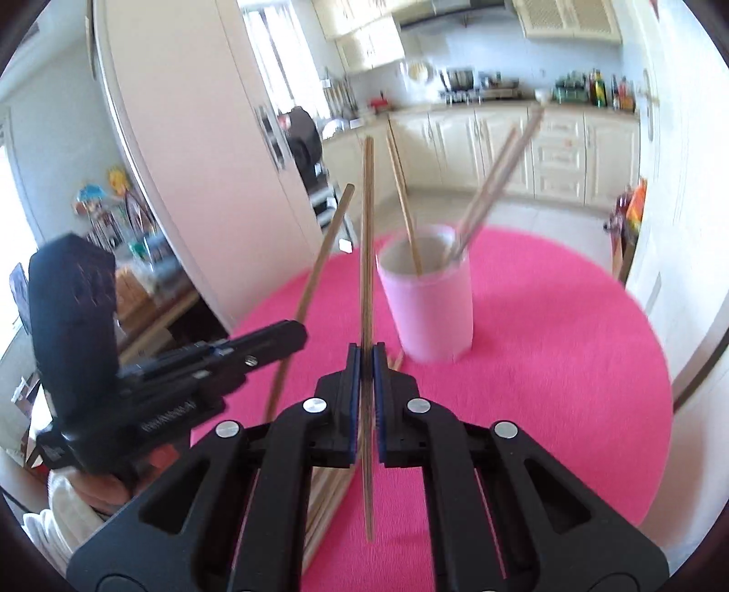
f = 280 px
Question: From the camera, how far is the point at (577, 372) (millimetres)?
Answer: Looks like 194 millimetres.

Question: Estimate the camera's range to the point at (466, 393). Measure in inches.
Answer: Depth: 8.8 inches.

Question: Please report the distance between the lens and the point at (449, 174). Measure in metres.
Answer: The depth is 2.140 metres.

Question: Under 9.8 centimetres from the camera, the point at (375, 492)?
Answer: No.

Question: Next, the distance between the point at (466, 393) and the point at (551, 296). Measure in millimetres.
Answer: I get 158 millimetres.

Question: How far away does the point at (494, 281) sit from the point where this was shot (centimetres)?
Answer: Looks like 32.7 centimetres.

